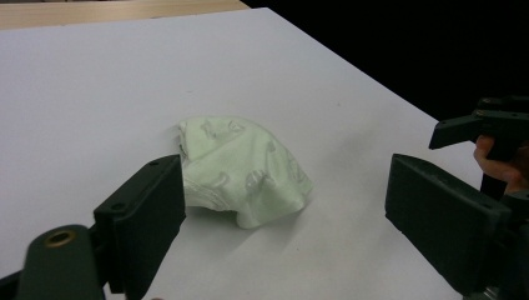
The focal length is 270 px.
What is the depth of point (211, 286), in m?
0.188
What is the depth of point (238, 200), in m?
0.192
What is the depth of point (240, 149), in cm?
20.6
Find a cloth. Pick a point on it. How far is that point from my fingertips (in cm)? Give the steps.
Where the fingertips would meet: pixel (287, 168), depth ≈ 11.4 cm
Cloth: pixel (241, 169), depth ≈ 19.9 cm
Forward = object depth - fingertip depth = 19.9 - 11.4 = 8.5 cm
Right of the fingertips ≈ -2.7 cm
Down from the fingertips ≈ 0.7 cm
Total distance = sqrt(forward^2 + right^2 + down^2) = sqrt(8.5^2 + (-2.7)^2 + 0.7^2) = 8.9 cm
